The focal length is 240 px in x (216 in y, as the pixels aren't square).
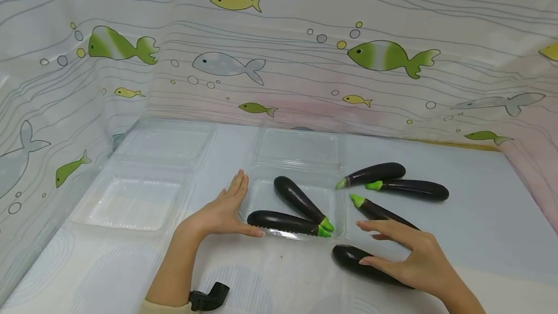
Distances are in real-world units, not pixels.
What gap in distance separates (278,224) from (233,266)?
4.55 inches

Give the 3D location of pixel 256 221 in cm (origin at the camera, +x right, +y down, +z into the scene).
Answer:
(-4.4, 13.8, 46.9)

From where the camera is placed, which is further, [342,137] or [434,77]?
[342,137]

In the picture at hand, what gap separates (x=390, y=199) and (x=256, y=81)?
0.42 metres

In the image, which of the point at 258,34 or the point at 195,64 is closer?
the point at 258,34

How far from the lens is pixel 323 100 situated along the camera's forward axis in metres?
0.60

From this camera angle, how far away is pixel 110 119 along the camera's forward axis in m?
0.57

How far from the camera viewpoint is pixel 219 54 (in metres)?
0.52

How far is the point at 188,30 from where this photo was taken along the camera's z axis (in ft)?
1.54

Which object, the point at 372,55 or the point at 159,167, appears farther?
the point at 159,167

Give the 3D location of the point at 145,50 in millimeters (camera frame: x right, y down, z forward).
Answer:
(-259, -229, 445)

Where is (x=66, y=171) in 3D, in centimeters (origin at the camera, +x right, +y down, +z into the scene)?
(-44.0, 3.2, 48.2)

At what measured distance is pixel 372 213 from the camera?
20.22 inches

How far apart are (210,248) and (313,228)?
7.84 inches

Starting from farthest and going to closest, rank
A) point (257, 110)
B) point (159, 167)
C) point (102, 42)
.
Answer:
point (257, 110)
point (159, 167)
point (102, 42)

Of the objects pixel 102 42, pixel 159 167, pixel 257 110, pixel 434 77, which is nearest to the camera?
pixel 102 42

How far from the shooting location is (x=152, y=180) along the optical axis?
1.834 feet

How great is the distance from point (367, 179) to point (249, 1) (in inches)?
18.39

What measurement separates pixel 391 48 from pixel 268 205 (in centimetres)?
43.1

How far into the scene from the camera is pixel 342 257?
45.6 centimetres

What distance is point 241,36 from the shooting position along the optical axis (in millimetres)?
478

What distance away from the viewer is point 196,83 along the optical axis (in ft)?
1.90

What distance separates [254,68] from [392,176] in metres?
0.42
